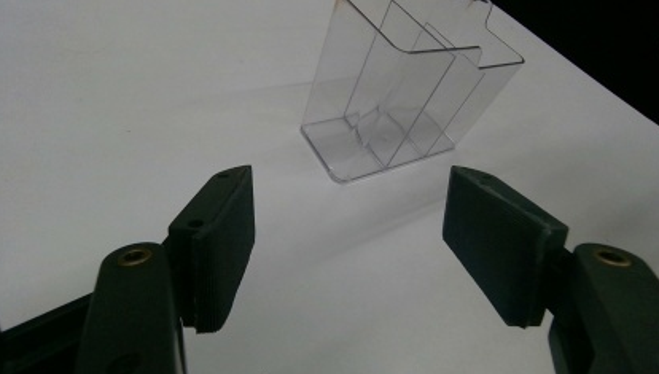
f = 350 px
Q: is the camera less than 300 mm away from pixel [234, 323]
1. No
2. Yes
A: 2.
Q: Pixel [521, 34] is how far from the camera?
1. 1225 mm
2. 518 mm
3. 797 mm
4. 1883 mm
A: 2.
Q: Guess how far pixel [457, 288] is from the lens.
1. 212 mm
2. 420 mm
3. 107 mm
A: 1.
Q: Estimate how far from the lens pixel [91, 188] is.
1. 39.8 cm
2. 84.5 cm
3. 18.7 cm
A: 3.
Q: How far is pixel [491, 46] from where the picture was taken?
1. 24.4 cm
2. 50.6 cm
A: 1.
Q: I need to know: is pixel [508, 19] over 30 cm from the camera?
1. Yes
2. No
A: 1.
